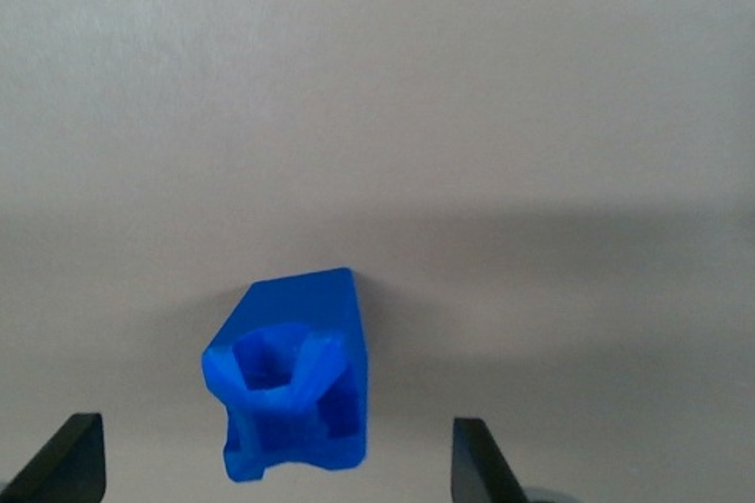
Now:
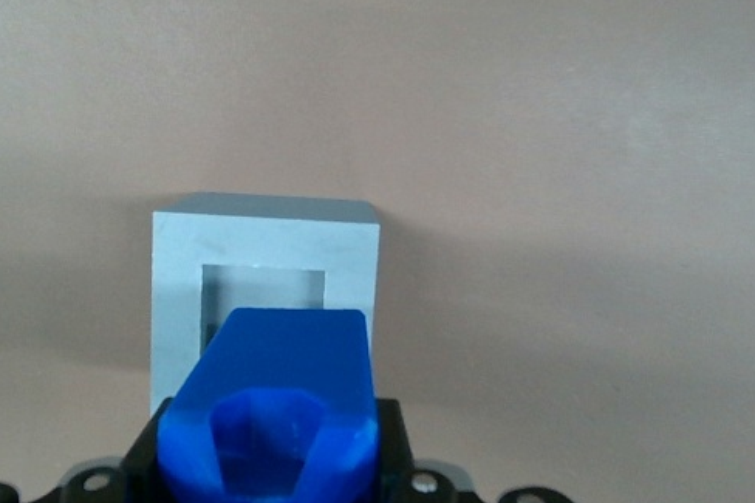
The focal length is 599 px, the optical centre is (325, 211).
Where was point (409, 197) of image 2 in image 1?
out of view
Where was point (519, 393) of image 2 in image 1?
out of view
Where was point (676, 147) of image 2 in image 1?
out of view
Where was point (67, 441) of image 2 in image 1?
[752, 350]
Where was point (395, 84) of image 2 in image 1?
out of view
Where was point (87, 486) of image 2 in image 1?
on the gripper
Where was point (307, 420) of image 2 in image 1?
moved
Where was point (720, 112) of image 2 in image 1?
out of view
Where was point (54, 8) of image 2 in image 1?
out of view
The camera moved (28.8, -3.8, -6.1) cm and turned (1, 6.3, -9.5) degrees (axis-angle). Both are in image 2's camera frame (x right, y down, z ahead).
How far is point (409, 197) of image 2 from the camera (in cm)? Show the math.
Match in image 1: out of view, so can't triangulate
Depth by eye ≈ 31.7 cm
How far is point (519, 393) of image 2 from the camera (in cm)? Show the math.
Match in image 1: out of view, so can't triangulate
Depth by eye ≈ 33.2 cm
